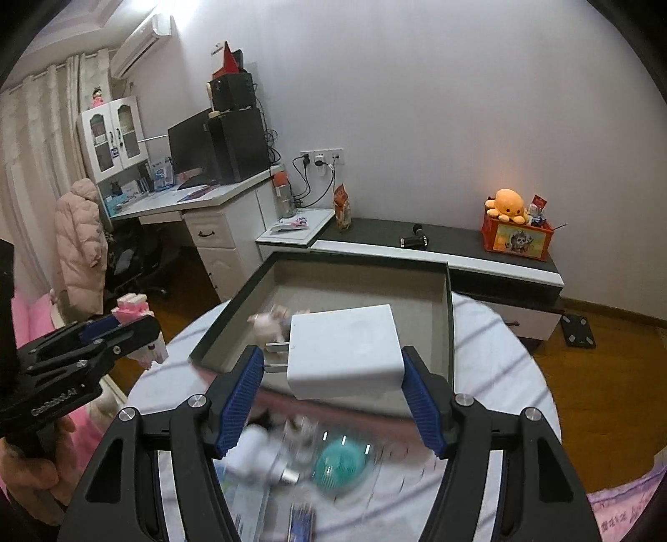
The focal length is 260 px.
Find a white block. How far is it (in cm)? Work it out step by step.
Position in the image: (346, 352)
Edges: (288, 359), (399, 347)
Apparent span = √((399 - 288)² + (359 - 347)²) = 112 px
True span ≈ 4.7 cm
Depth = focal length × true span / apparent span = 260 × 4.7 / 112 = 10.9 cm
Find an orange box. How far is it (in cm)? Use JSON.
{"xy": [529, 242], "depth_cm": 85.7}
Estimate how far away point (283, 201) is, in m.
1.34
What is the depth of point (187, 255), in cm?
222.2
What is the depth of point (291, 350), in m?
0.11
